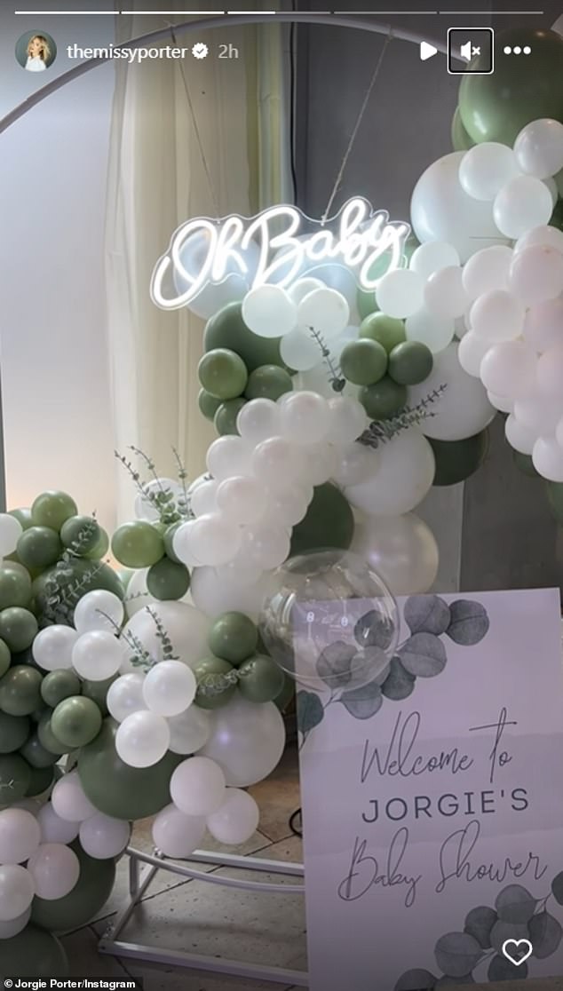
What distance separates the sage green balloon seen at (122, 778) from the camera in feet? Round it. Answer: Approx. 9 feet
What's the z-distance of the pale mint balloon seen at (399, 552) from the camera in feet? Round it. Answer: Approx. 9 feet
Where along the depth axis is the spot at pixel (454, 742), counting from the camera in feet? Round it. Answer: Approx. 9 feet
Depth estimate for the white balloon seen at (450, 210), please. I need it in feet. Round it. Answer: Approx. 9 feet
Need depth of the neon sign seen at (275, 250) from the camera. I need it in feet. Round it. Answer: Approx. 9 feet
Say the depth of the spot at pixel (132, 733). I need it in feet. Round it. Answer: Approx. 9 feet
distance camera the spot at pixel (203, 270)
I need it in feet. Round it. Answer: Approx. 9 feet
